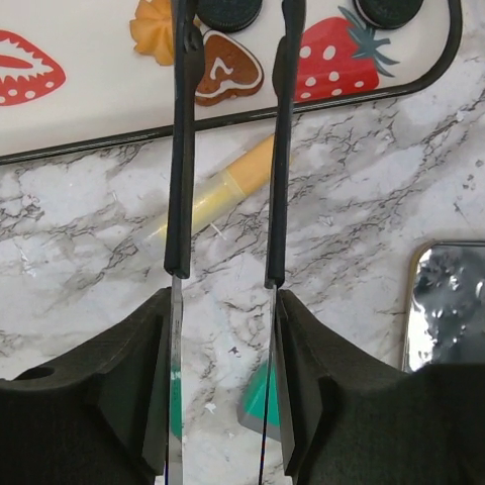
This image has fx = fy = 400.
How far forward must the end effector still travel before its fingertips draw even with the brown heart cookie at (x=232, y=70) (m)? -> 0.166 m
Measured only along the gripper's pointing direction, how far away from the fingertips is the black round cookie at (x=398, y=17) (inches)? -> 7.7 in
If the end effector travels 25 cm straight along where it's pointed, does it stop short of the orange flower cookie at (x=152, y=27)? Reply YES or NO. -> NO
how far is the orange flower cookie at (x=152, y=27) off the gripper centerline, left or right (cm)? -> 5.0 cm left
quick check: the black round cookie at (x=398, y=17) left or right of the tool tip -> right
